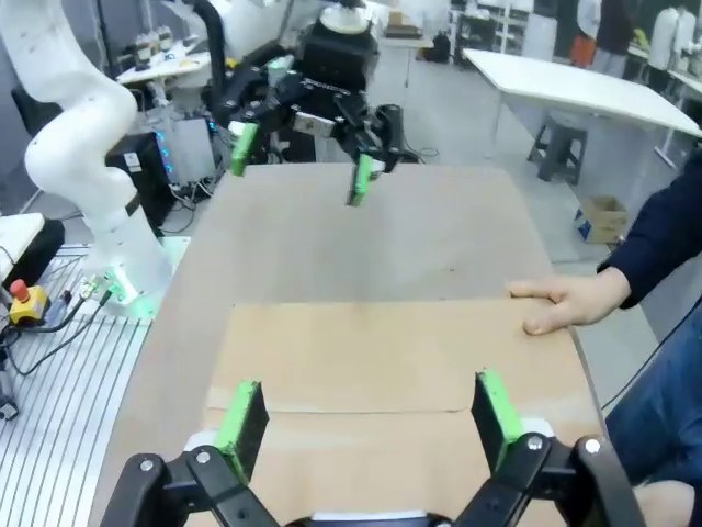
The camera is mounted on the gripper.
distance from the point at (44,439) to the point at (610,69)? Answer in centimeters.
Estimated: 488.0 centimeters.

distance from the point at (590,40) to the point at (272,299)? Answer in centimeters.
Estimated: 432.0 centimeters.

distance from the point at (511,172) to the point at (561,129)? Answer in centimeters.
Estimated: 42.9 centimeters.

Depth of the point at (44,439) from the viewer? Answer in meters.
0.488 meters from the camera.

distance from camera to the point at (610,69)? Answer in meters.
About 3.191 meters from the camera.

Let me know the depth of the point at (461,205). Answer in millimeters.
688 millimeters from the camera.

